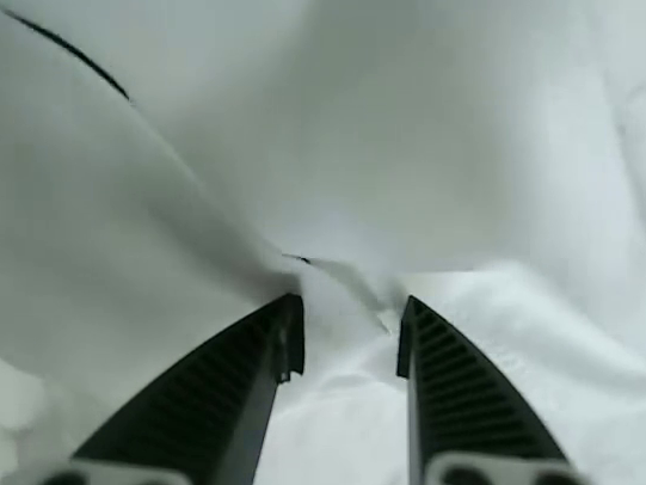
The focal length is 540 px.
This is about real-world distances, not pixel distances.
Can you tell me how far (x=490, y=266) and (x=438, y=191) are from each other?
1.02 inches

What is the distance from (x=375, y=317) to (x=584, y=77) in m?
0.079

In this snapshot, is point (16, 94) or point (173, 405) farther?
point (16, 94)

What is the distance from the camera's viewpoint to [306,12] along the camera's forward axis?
112 mm

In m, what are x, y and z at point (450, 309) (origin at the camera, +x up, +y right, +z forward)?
(-0.019, 0.035, 0.148)

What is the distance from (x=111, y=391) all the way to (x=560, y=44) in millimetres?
153

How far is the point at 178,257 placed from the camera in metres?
0.144

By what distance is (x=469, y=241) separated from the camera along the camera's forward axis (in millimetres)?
137

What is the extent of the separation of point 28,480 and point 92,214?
8.2 centimetres

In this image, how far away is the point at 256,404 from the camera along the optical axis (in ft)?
0.346

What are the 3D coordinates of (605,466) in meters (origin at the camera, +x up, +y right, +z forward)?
(-0.072, 0.091, 0.173)

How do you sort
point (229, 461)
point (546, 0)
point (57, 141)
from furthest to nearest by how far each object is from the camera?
point (57, 141), point (546, 0), point (229, 461)

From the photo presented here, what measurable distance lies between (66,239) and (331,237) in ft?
0.232

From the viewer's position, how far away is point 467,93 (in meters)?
0.118

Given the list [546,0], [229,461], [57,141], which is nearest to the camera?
[229,461]

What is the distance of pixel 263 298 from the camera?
0.147m

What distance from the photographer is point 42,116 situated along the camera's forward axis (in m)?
0.129

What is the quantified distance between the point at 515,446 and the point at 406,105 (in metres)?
0.073

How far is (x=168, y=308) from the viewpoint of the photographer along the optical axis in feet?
0.497

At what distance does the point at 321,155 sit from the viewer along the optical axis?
128 mm

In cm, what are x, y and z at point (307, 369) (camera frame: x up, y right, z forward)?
(-3.8, -0.5, 16.1)

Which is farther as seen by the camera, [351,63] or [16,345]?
[16,345]
